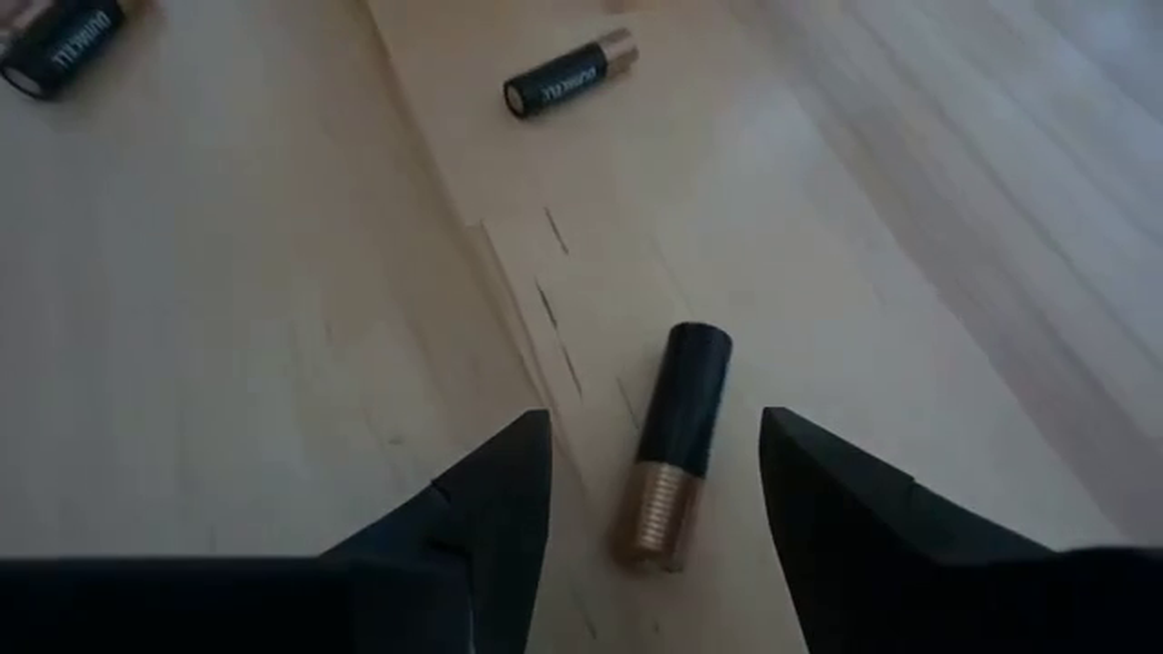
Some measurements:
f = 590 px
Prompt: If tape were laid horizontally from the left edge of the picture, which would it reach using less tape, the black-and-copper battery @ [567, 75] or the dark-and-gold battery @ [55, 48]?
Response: The dark-and-gold battery.

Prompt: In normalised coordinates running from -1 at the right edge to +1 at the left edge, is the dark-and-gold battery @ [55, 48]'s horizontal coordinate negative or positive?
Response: Positive.

